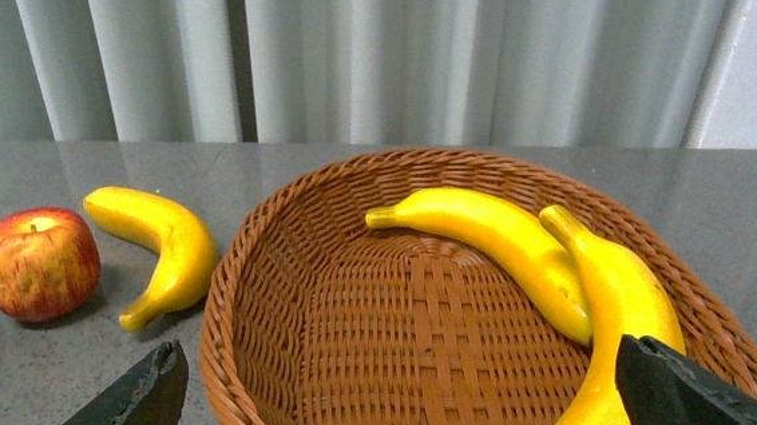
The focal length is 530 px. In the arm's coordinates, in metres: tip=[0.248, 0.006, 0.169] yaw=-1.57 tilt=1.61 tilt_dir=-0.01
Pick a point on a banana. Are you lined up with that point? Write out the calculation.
Banana: at (155, 222)
Where the gripper would land if lowered straight down: below the picture
Offset right in the picture ≈ -0.148 m
Offset up in the picture ≈ 0.272 m
Picture right, in the arm's axes = (cos(yaw), sin(yaw)) = (cos(-1.57), sin(-1.57)) = (0.001, -1.000)
Picture up, in the arm's axes = (-sin(yaw), cos(yaw)) = (1.000, 0.001)
Move = offset right * picture right + offset up * picture up = -0.148 * (0.001, -1.000) + 0.272 * (1.000, 0.001) = (0.272, 0.148) m
Goal = tip + move = (0.248, 0.006) + (0.272, 0.148) = (0.520, 0.154) m
Distance to move = sqrt(0.272^2 + 0.148^2) = 0.310 m
Lined up (within 0.02 m)? 0.310 >= 0.02, so no
